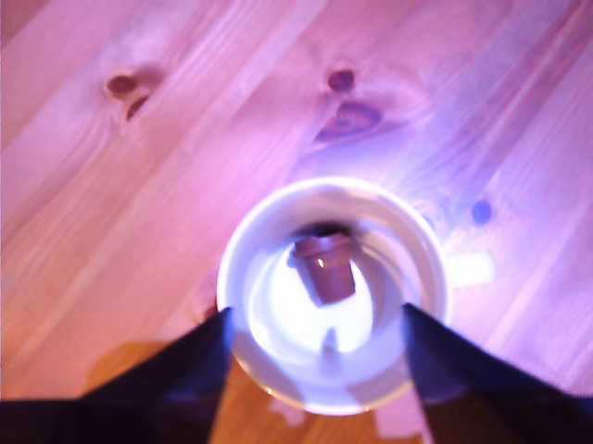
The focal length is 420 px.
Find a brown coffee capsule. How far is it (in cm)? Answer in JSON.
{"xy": [324, 254], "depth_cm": 19.8}
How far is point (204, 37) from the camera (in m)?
0.252
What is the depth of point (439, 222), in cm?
22.9
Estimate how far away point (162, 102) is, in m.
0.246
